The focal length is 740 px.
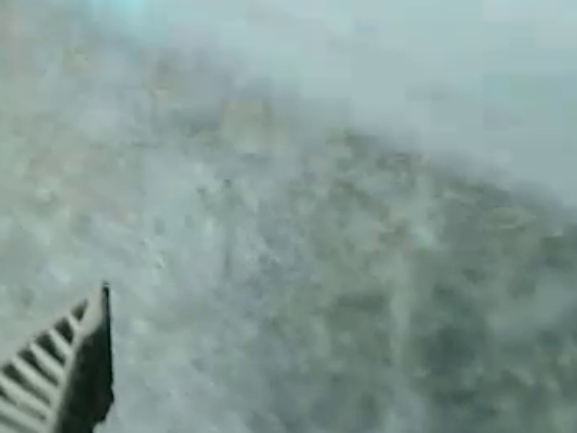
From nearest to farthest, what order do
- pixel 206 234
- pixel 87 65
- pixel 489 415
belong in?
pixel 489 415, pixel 206 234, pixel 87 65

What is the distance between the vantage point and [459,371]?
188 millimetres

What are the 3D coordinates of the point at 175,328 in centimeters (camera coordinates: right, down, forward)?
(-3.1, 3.0, 20.0)

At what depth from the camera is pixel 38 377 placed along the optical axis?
0.317ft

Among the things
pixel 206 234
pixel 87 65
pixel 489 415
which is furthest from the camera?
pixel 87 65

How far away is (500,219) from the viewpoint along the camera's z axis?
0.656ft

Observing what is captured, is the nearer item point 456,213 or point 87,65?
point 456,213

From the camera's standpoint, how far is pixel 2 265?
0.213m

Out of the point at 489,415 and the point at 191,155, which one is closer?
the point at 489,415

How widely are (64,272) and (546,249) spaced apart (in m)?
0.129

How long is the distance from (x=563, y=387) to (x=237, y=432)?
77 millimetres

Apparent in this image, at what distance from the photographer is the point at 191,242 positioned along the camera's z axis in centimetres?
20.9

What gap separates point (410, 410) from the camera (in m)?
0.185

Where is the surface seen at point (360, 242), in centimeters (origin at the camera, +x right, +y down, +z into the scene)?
(1.9, 0.7, 20.3)

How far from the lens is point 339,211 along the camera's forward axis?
20.7 cm

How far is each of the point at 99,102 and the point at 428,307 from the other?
0.118m

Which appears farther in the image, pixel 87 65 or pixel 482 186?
pixel 87 65

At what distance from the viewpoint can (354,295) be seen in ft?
0.648

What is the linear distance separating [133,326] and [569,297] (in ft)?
0.362

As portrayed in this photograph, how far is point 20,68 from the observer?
241 millimetres

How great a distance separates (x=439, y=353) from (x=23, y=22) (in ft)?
0.572

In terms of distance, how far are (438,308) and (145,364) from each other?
0.253 feet

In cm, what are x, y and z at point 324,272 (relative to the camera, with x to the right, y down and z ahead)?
(0.9, 1.5, 20.1)
